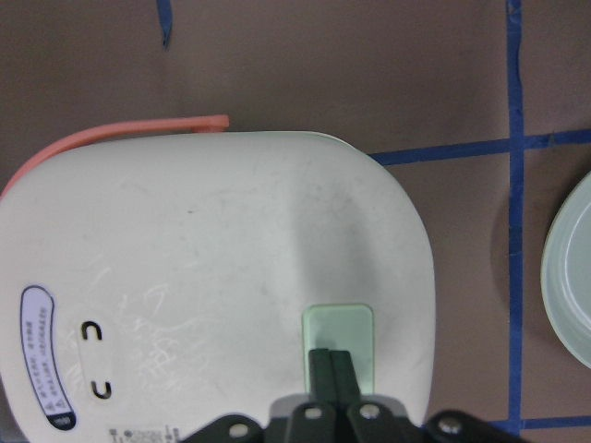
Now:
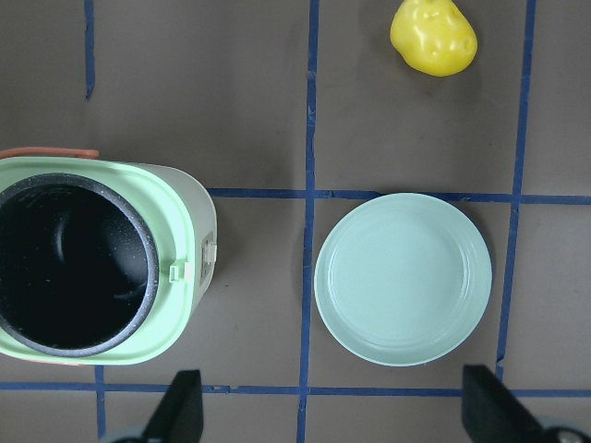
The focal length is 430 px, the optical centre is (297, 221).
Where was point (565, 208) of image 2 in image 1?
out of view
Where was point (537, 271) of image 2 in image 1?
out of view
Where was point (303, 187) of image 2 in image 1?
[505, 135]
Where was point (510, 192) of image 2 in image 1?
out of view
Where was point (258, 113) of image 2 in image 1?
[426, 27]
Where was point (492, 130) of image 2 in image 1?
out of view
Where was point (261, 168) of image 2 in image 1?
[437, 114]
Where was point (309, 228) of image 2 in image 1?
[517, 196]
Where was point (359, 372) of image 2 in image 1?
out of view
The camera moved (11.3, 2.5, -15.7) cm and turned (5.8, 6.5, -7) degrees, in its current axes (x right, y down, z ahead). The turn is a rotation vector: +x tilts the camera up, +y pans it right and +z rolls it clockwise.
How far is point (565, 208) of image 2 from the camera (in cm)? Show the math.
Match in image 1: out of view, so can't triangulate
Depth by eye ~ 49.7 cm
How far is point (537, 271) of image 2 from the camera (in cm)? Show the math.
Match in image 1: out of view, so can't triangulate
Depth by eye ~ 50.6 cm
